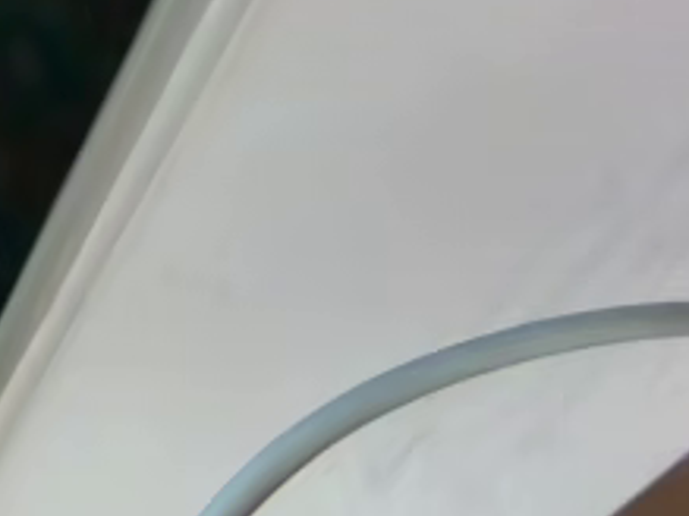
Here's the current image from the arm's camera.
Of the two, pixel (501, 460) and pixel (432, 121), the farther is pixel (501, 460).
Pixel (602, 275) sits 54.1 cm from the camera.
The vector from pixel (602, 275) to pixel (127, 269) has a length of 22.9 cm.
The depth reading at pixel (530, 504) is 63.8 cm.
